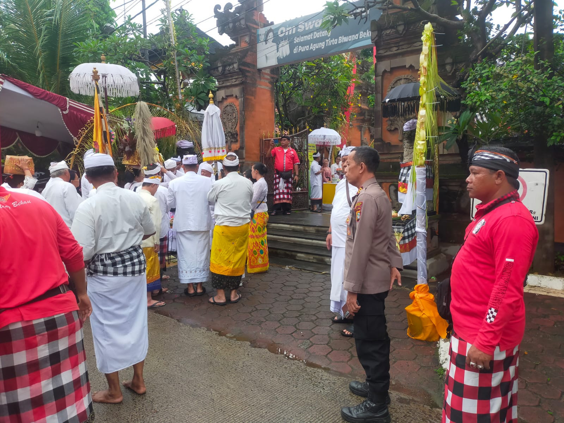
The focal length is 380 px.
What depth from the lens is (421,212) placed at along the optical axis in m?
3.92

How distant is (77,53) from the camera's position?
956 cm

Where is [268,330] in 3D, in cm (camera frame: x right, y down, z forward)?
(-14, 129, 415)

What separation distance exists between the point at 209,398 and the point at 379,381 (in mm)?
1279

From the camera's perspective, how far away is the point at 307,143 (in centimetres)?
1116

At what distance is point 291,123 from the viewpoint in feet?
47.0

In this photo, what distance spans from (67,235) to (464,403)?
2.18 metres

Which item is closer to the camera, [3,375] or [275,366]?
[3,375]

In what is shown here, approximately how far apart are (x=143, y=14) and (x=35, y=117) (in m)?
10.4

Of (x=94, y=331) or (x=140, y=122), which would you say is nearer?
(x=94, y=331)

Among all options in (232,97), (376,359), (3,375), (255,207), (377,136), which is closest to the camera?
(3,375)

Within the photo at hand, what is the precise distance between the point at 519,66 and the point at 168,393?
5057 mm

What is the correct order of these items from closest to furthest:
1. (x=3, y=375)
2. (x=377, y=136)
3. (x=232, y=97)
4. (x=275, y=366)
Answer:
(x=3, y=375), (x=275, y=366), (x=377, y=136), (x=232, y=97)

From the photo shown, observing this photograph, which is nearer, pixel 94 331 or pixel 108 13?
pixel 94 331

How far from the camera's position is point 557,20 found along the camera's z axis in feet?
16.4

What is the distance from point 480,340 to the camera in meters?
1.66

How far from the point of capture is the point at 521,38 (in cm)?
557

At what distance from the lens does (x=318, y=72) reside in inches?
518

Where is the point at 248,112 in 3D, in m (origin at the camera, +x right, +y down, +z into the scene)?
(-0.89, -2.62, 10.16)

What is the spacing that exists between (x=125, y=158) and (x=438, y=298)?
20.2ft

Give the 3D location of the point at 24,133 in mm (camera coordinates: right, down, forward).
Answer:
(-5881, -1781, 8719)

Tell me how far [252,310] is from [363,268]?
2.60 m

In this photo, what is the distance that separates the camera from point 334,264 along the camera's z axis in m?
4.13
